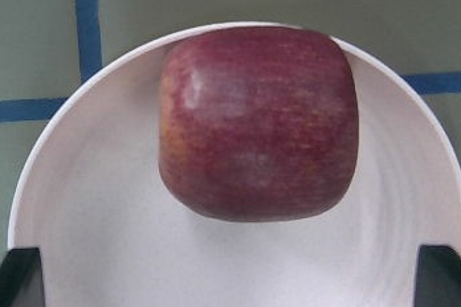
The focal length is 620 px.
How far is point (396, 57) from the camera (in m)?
0.28
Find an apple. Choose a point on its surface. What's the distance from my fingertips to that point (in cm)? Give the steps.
Where the fingertips would meet: at (227, 265), depth ≈ 15.9 cm
Apple: at (258, 101), depth ≈ 20.4 cm
Forward = object depth - fingertip depth = 20.4 - 15.9 = 4.5 cm
Right of the fingertips ≈ 1.4 cm
Down from the fingertips ≈ -4.3 cm
Distance = √(forward² + right² + down²) = √(4.5² + 1.4² + (-4.3)²) = 6.4 cm
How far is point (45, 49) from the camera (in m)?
0.27
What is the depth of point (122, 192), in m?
0.28
